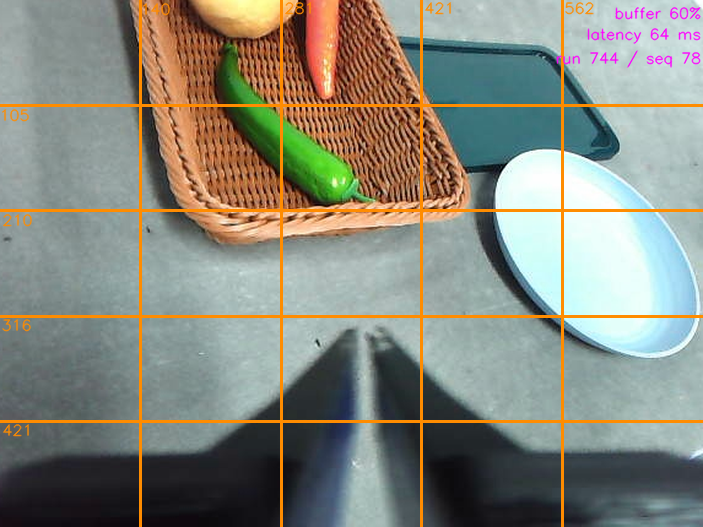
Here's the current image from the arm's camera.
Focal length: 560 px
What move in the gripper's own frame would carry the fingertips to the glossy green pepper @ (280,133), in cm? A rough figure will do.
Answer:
6 cm to the left / 0 cm up / 26 cm forward
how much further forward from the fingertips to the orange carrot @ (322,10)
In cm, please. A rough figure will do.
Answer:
roughly 35 cm
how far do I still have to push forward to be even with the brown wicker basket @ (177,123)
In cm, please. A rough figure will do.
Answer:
roughly 21 cm
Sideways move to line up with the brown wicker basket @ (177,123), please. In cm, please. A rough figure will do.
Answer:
11 cm to the left
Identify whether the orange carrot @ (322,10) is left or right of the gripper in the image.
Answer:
left
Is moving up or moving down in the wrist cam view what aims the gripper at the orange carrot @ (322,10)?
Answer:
up
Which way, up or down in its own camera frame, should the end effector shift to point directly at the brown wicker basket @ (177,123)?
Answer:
up
